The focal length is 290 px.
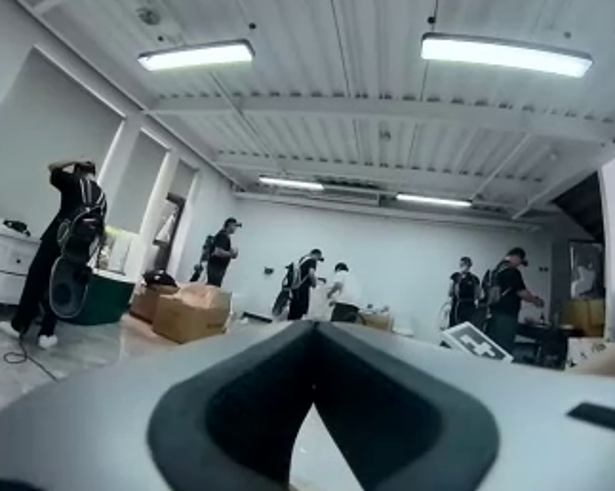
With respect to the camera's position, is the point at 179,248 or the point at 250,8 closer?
the point at 250,8

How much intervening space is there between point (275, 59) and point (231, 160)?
2614mm

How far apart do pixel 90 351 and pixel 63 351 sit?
249 millimetres

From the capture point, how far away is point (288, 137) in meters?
3.767

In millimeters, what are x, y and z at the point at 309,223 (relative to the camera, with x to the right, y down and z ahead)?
(32, -374, 4978)

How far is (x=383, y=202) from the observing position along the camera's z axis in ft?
15.364

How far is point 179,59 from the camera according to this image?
1936mm

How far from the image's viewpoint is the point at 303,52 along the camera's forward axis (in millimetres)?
2103

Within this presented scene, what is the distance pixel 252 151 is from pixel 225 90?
1.606 meters

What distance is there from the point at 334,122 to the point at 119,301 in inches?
130.01

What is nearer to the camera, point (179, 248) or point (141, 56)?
point (141, 56)

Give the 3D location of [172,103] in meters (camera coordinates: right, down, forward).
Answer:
(-1.749, -1.748, 3.167)

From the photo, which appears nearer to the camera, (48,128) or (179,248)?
(48,128)

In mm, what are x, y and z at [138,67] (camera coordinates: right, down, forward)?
(-1974, -1949, 2596)

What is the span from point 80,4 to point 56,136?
55.47 inches

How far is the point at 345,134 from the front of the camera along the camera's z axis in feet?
11.123

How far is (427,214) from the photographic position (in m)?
4.542

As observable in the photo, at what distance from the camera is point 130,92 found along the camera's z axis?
2.856 m

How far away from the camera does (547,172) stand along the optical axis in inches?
125.89

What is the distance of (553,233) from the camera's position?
4130mm

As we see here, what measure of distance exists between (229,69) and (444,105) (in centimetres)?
219.0

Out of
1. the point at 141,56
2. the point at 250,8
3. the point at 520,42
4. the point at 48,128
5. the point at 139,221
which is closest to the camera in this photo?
the point at 520,42

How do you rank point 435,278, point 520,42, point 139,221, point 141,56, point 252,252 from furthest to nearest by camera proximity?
point 252,252
point 435,278
point 139,221
point 141,56
point 520,42
